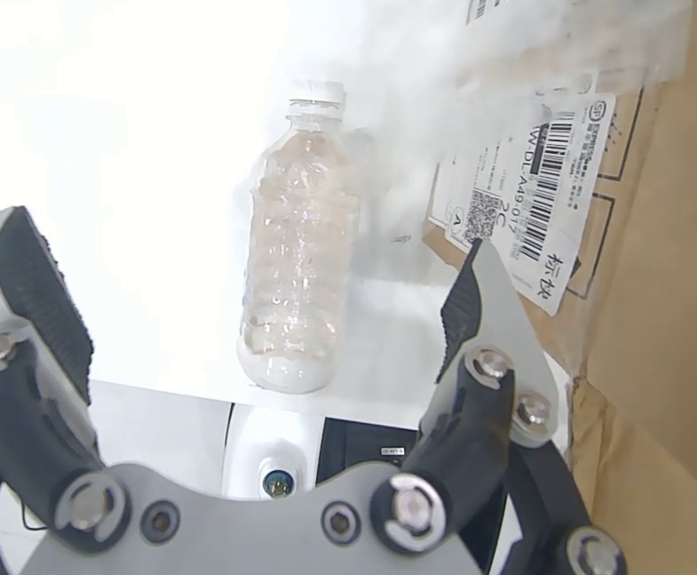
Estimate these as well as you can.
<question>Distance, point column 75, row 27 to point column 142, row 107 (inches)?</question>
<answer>2.6</answer>
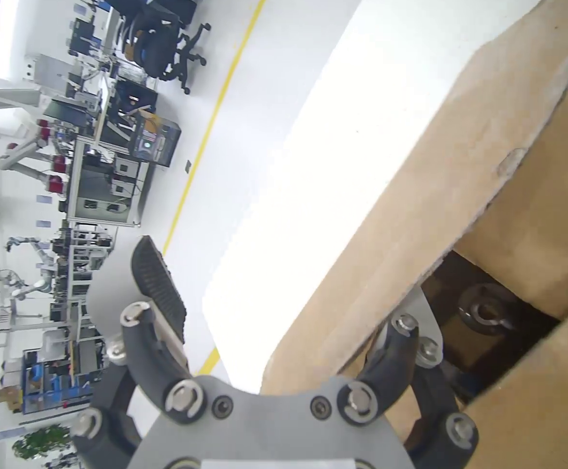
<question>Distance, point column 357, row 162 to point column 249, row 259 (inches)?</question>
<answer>12.4</answer>
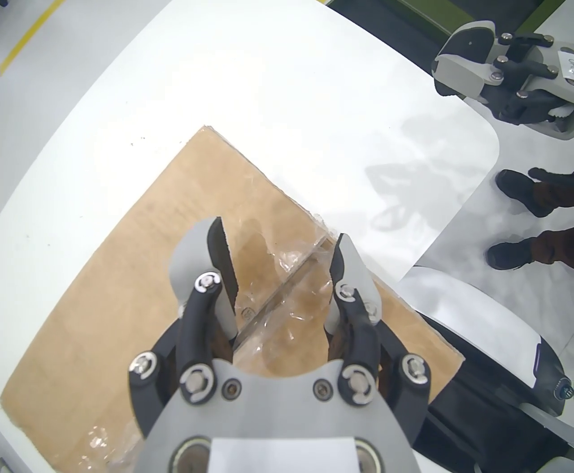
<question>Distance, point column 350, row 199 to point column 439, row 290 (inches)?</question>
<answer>17.7</answer>
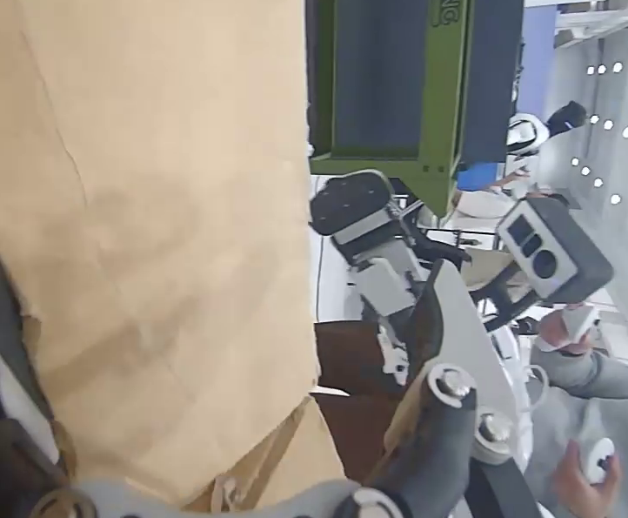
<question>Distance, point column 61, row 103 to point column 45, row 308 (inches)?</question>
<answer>2.1</answer>
